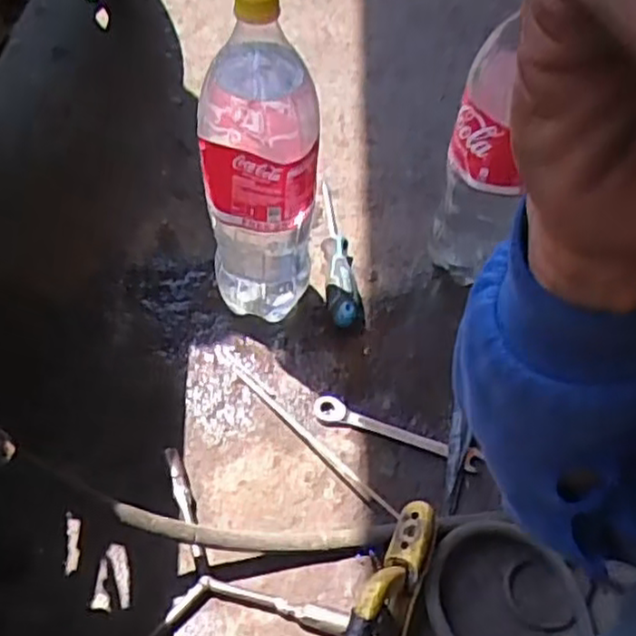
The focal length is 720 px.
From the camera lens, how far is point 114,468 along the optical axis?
63.0 centimetres

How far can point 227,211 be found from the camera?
0.613m

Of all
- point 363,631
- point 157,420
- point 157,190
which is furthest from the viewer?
point 157,190

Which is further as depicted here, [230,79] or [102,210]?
[102,210]

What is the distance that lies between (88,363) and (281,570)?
278mm

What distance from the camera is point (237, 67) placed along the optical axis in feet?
1.809

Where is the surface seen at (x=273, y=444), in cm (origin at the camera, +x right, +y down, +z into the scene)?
(-4.1, 11.7, 67.1)

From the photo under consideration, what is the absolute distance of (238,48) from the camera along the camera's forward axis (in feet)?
1.756

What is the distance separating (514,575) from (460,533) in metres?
0.058

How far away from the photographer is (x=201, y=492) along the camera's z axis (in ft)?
2.103

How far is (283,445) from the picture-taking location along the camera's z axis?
670 millimetres

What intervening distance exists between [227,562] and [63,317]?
12.46 inches

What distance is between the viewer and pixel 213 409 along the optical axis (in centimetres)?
68.8

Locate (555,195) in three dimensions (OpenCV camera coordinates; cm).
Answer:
(5.3, -2.7, 16.1)

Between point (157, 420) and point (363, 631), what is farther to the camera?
point (157, 420)

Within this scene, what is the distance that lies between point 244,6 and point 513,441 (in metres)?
0.346

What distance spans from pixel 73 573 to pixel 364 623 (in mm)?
255

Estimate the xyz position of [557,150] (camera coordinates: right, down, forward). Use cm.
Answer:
(5.0, -3.5, 15.3)

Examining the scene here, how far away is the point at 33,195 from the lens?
0.835 meters

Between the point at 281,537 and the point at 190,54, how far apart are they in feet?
2.173

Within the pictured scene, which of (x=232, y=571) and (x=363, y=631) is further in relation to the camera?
(x=232, y=571)

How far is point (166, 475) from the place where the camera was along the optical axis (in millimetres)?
637

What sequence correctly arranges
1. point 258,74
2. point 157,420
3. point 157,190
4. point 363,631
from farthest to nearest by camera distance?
point 157,190
point 157,420
point 258,74
point 363,631
